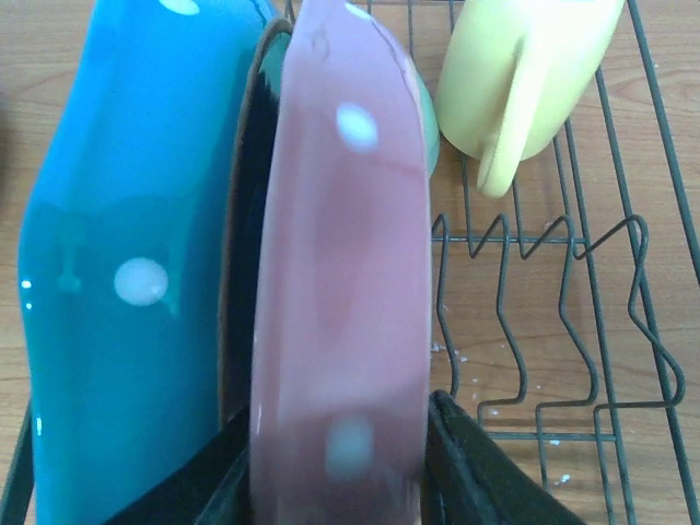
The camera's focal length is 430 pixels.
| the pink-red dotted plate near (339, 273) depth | 7.0 centimeters |
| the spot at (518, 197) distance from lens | 27.9 centimeters |
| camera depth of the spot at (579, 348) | 24.3 centimeters |
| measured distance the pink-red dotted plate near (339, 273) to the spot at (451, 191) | 22.5 centimeters |
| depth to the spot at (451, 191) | 28.0 centimeters |
